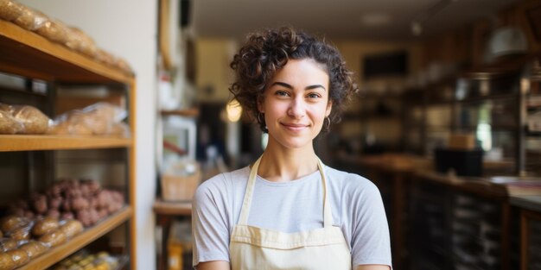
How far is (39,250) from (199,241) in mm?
599

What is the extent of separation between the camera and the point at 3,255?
1164 millimetres

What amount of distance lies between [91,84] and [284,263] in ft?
5.38

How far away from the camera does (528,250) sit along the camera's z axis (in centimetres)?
209

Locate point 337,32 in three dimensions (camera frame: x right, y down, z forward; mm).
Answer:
(1072, -1647, 6336)

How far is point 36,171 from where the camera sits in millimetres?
2066

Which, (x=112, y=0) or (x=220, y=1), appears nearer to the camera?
(x=112, y=0)

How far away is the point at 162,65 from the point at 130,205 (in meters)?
1.05

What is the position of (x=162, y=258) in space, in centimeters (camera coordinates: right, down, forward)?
(-69, 79, 253)

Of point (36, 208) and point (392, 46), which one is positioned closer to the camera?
point (36, 208)

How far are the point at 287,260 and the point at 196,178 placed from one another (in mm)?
1538

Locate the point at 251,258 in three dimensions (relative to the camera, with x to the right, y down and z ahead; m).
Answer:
(-0.05, 0.35, 1.12)

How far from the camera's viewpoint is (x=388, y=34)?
6.45 metres

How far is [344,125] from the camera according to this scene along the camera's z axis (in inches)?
287

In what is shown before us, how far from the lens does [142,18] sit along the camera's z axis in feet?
7.47

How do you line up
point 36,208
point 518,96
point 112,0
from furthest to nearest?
point 518,96 > point 112,0 > point 36,208

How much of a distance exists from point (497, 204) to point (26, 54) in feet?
9.01

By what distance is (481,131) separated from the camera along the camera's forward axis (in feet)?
13.5

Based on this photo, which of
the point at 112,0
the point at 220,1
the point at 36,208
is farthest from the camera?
the point at 220,1

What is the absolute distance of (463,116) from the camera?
15.9 feet

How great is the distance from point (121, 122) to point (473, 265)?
2.59m

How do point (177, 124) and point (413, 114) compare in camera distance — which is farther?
point (413, 114)

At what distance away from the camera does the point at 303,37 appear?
46.6 inches
